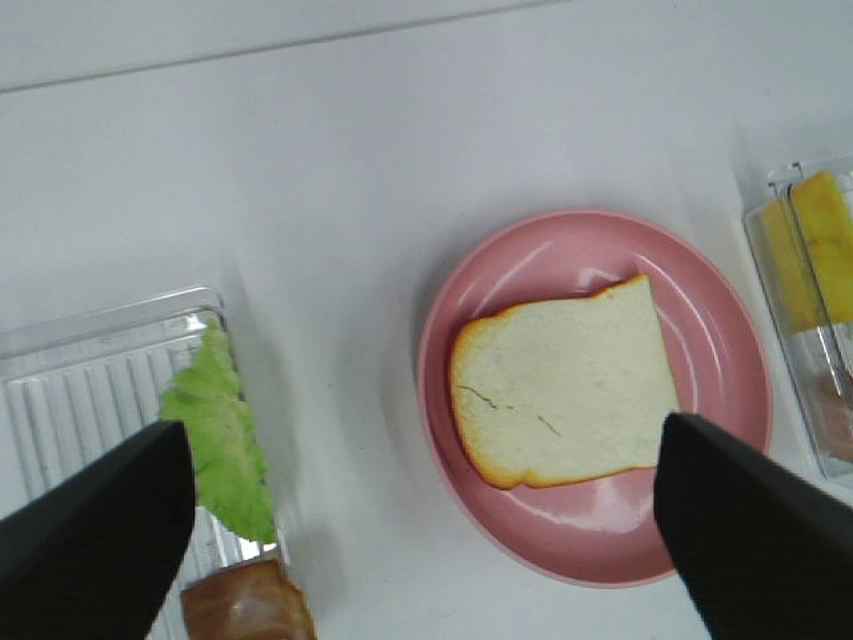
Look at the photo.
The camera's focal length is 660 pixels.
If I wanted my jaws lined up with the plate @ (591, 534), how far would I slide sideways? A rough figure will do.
right by 10 centimetres

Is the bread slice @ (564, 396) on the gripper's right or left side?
right

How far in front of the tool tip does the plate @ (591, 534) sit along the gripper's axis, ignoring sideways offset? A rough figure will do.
20 centimetres

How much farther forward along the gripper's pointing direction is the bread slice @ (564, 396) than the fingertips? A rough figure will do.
22 centimetres

